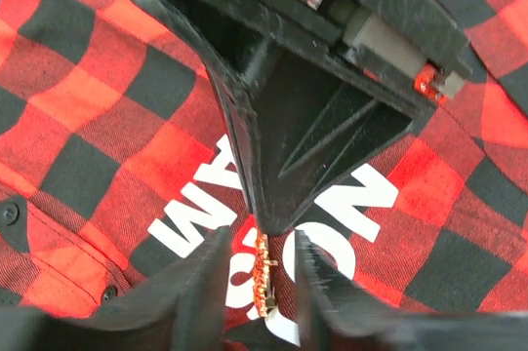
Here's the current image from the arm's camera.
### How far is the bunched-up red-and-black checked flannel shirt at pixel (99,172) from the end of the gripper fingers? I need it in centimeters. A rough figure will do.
approx. 13 cm

